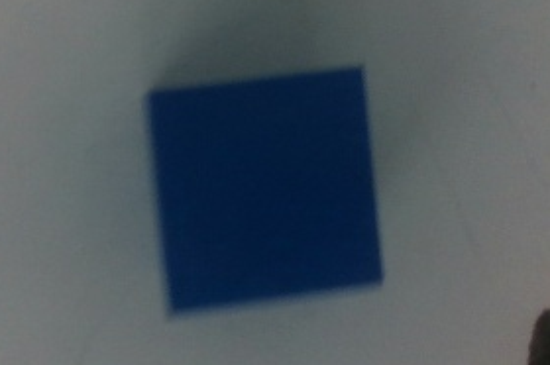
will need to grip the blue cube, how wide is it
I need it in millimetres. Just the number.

51

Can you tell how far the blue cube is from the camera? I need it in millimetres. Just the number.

200

